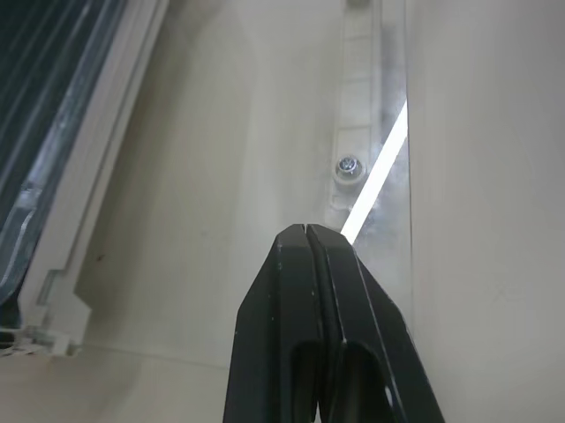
[request] Judging from the image, how far is the point at (x=389, y=189) from the point at (x=70, y=351)?
A. 7.0cm
B. 13.9cm
[reply] B. 13.9cm
[request] How far apart are the point at (x=349, y=270) and the point at (x=500, y=293) in real space, point to point?
A. 8.6cm
B. 22.7cm
C. 14.0cm
[reply] A. 8.6cm
[request] More than 3.8cm between the camera and the point at (x=349, y=270)?
A. No
B. Yes
[reply] B. Yes
[request] how far is it the point at (x=320, y=207) to the point at (x=40, y=279)
A. 21.4cm
B. 11.1cm
C. 78.9cm
D. 41.1cm
[reply] B. 11.1cm
